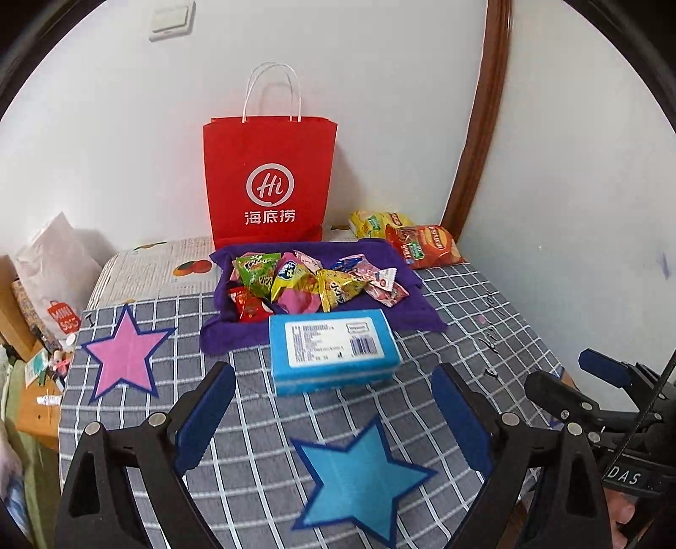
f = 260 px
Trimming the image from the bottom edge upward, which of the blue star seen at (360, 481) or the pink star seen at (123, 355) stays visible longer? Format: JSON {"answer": "the pink star"}
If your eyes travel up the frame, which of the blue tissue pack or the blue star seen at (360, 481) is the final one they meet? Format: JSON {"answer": "the blue tissue pack"}
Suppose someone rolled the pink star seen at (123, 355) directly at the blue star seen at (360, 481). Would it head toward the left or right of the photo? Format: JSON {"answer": "right"}
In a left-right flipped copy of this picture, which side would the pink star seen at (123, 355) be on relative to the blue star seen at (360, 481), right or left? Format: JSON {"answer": "right"}
